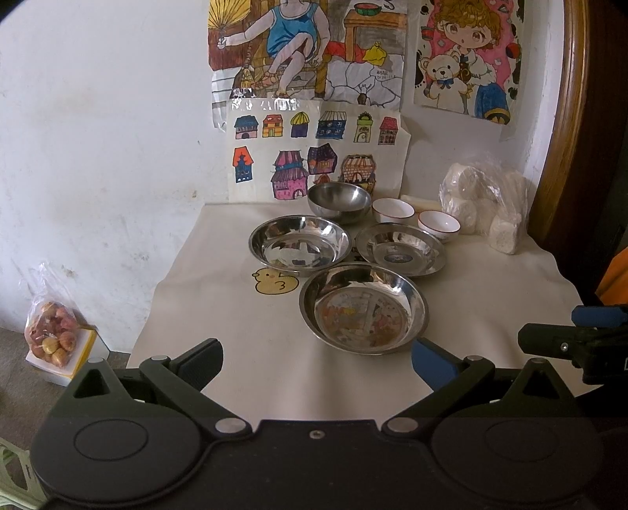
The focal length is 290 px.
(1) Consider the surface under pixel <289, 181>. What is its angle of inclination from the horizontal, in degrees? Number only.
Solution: 88
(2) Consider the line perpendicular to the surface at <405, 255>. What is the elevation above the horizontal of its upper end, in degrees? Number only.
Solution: 90
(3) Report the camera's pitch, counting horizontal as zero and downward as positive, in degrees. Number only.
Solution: 37
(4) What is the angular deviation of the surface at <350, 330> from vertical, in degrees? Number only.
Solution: 86
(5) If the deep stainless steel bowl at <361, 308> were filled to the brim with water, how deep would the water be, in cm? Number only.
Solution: 2
